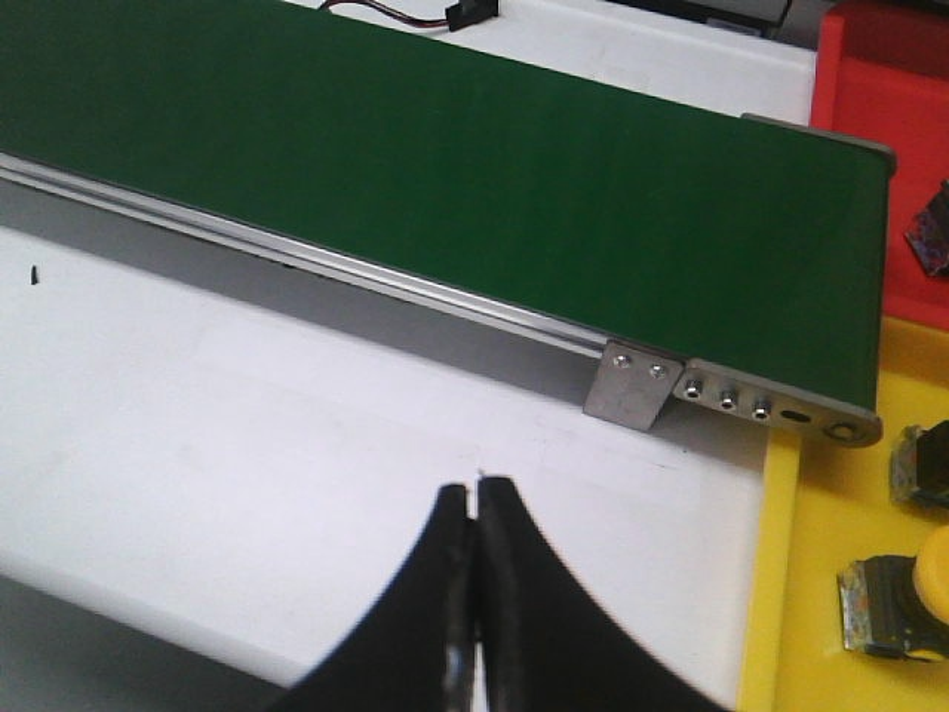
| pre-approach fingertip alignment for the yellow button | 0.16 meters right, 0.09 meters down |
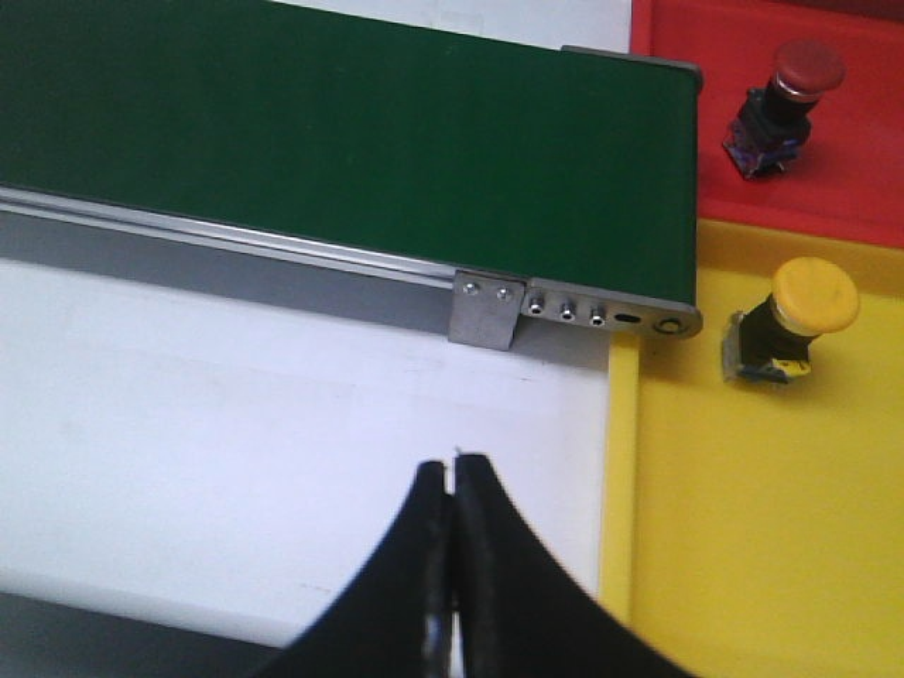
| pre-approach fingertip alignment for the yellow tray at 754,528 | 0.14 meters right, 0.14 meters down |
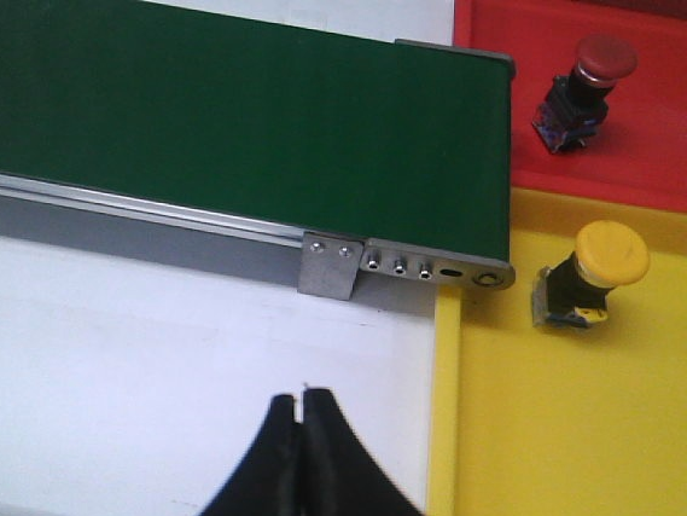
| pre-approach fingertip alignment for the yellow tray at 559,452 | 0.14 meters right, 0.14 meters down |
